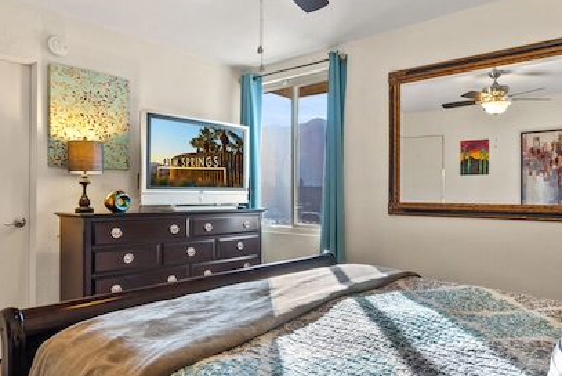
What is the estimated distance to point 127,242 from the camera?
3.00 m

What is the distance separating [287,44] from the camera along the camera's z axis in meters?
3.74

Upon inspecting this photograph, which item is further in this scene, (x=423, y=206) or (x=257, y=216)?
(x=257, y=216)

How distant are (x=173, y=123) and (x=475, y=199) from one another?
2.50 m

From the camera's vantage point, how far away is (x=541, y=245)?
8.42 ft

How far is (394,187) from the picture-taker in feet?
10.8

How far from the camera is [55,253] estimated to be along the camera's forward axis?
3.28 meters

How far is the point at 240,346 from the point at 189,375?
226 mm

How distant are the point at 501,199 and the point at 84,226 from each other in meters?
2.84

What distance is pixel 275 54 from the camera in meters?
4.03

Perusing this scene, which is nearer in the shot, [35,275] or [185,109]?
[35,275]

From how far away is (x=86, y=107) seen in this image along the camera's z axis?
342 centimetres

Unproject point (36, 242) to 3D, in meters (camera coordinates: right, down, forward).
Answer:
(-1.80, 0.41, 3.19)

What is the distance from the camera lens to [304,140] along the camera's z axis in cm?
421

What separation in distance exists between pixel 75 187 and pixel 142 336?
2.54 meters

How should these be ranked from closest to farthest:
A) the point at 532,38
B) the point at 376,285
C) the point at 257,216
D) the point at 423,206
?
the point at 376,285
the point at 532,38
the point at 423,206
the point at 257,216

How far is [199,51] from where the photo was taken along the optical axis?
4.05 metres

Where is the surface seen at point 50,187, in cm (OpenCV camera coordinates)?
(-174, 0, 327)

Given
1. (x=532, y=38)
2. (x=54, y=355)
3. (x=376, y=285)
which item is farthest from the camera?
(x=532, y=38)

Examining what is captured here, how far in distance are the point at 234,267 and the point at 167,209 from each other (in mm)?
761

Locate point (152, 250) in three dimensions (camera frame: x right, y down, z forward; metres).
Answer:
(-0.94, 0.47, 3.11)

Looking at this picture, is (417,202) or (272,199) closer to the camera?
(417,202)

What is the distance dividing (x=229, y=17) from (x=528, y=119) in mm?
2298
